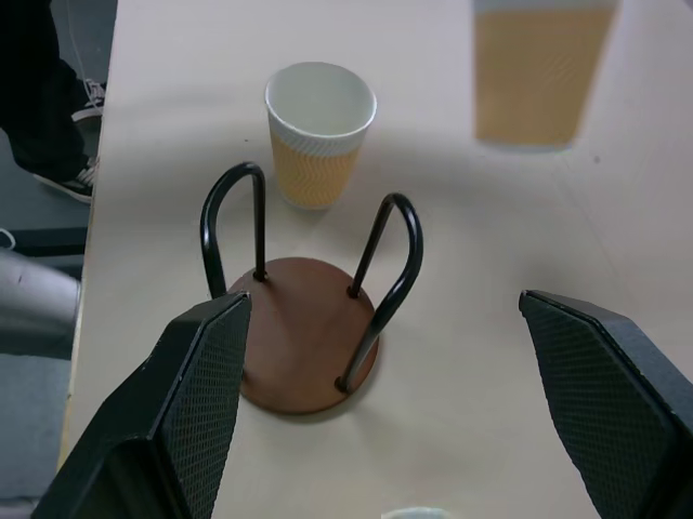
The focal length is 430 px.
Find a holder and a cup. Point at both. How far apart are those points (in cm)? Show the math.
Holder: at (304, 367), depth: about 26.6 cm
Cup: at (321, 107), depth: about 30.8 cm
Offset across the image: about 17.7 cm
Depth offset = 30.8 - 26.6 = 4.2 cm
Straight-line distance = sqrt(offset across the image^2 + depth offset^2) = sqrt(17.7^2 + 4.2^2) = 18.2 cm
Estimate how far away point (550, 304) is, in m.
0.091
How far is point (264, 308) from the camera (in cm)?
28.1
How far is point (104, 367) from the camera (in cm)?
25.4
